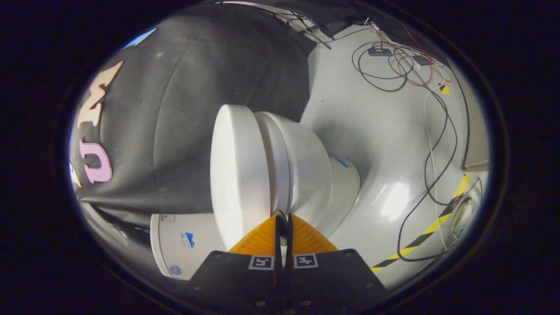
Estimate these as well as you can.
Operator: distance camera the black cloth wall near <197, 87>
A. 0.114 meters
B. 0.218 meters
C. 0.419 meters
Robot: C
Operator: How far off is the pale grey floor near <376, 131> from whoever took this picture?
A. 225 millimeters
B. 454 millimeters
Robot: B
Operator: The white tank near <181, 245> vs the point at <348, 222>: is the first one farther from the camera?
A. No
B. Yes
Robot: A
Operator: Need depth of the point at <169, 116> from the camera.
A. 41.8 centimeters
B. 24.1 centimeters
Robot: A
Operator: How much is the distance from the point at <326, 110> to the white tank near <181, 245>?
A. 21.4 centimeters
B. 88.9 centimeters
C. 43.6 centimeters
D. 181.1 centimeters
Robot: B
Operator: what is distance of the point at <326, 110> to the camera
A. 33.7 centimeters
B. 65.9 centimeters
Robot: B
